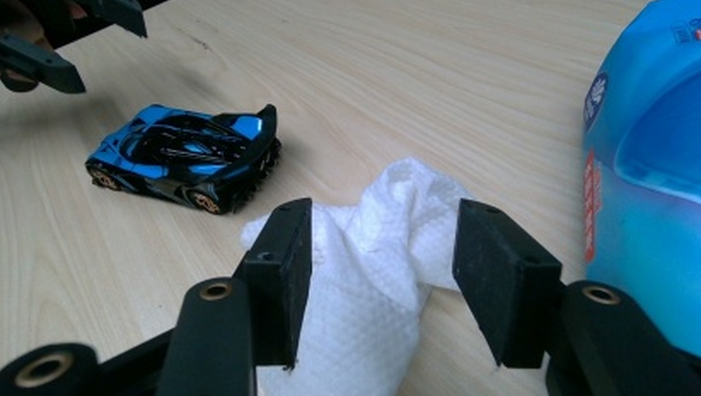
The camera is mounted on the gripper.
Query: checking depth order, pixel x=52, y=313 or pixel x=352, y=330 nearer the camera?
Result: pixel x=352, y=330
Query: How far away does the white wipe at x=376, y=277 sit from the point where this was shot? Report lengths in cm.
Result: roughly 15.6 cm
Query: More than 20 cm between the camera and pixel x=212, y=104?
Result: yes
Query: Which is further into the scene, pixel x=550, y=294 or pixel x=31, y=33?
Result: pixel x=31, y=33
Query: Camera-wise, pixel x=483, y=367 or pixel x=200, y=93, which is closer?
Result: pixel x=483, y=367
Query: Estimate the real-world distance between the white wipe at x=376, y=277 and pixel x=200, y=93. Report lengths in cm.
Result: roughly 25.3 cm
